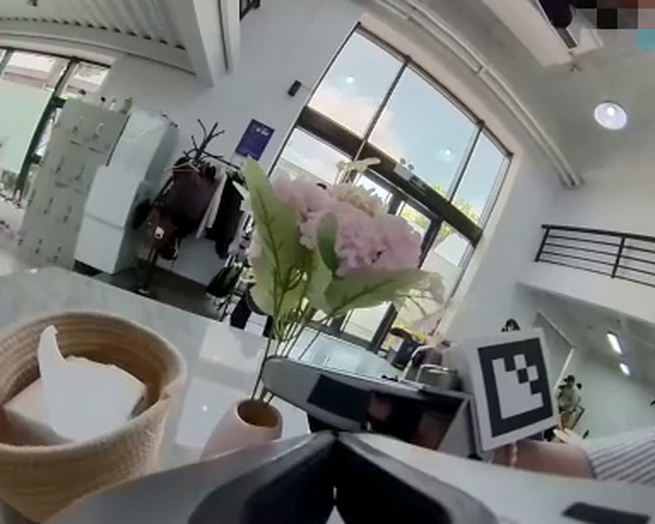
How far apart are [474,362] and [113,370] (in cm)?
29.9

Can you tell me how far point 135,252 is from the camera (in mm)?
2717

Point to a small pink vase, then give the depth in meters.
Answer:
[243, 425], 0.141 meters

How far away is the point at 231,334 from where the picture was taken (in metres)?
0.579

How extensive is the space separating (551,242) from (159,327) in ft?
19.988

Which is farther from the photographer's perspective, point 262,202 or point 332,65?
point 332,65

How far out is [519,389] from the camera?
4.96 inches

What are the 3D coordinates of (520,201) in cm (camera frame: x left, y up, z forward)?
(-360.4, 125.8, 424.0)

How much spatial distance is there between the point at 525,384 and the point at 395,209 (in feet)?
13.127

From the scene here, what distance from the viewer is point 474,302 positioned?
13.714ft

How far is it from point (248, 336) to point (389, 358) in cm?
383.6

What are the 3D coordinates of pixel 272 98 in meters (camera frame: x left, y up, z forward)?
(0.673, 2.057, 3.026)

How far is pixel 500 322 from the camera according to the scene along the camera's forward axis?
4436 mm

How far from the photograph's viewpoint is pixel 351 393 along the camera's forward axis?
0.133 metres

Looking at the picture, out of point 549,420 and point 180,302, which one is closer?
point 549,420

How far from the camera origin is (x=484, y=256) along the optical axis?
412.8cm

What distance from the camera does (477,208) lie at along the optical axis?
4.345 metres

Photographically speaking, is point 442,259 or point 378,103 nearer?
point 378,103
